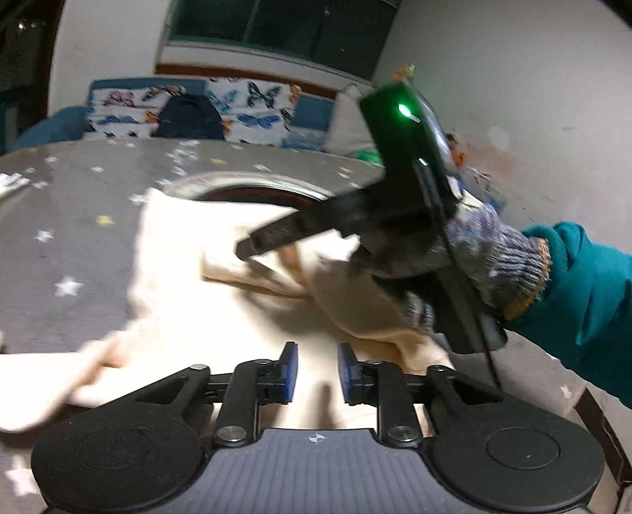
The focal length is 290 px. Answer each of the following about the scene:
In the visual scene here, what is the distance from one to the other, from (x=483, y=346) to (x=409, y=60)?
296.4 cm

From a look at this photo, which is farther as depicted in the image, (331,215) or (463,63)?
(463,63)

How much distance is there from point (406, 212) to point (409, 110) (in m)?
0.05

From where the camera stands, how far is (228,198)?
36.7 cm

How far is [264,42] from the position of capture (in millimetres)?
2005

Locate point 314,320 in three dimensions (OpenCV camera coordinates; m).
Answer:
(-0.003, 0.035, 0.234)

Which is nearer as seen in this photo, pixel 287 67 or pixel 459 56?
pixel 459 56

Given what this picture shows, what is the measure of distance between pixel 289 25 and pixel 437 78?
4.696ft

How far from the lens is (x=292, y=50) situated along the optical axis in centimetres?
214.4

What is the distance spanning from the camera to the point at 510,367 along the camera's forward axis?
25.4 centimetres

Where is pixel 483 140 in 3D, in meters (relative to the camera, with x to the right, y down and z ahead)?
(1.173, -0.970, 1.681)

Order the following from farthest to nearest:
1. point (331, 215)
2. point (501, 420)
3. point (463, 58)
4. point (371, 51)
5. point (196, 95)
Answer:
1. point (371, 51)
2. point (463, 58)
3. point (196, 95)
4. point (331, 215)
5. point (501, 420)

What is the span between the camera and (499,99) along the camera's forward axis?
1.49 metres

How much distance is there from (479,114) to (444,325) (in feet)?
7.26

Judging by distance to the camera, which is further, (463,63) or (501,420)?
(463,63)

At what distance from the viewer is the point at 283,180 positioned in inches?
18.05

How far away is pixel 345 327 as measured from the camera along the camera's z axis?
218 mm

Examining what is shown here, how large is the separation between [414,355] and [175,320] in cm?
17.7

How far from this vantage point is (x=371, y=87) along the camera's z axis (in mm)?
2594

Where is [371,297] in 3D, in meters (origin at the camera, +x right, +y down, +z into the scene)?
(0.040, 0.016, 0.216)

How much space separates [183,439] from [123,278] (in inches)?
8.08

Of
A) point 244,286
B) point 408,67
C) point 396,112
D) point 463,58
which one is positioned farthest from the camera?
point 408,67

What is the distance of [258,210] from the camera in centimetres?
34.8
